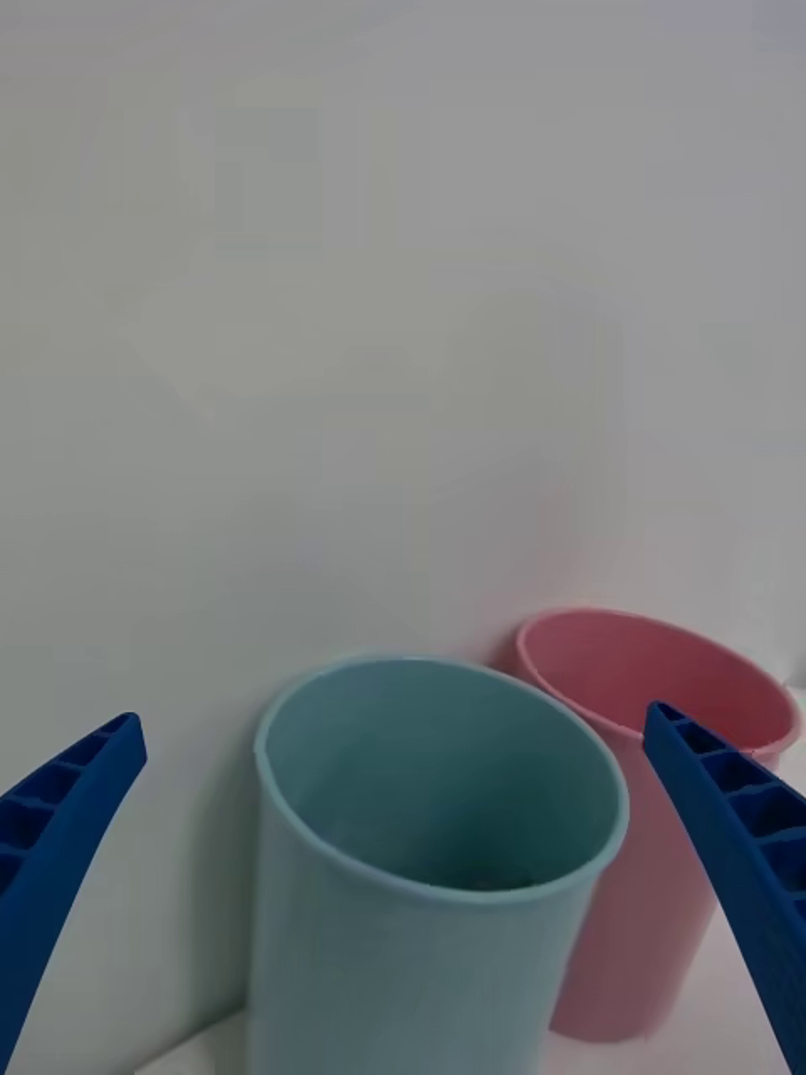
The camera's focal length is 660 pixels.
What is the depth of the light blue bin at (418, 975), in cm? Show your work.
Real size ~ 13.5 cm
Edge pixels: (259, 864), (600, 874)
Size in the image = sqrt((600 - 259)**2 + (874 - 864)**2) = 341 px
Depth = focal length * real size / size in the image = 660 * 13.5 / 341 = 26.1 cm
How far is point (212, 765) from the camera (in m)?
0.325
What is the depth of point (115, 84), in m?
0.210
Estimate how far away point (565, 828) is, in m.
0.332
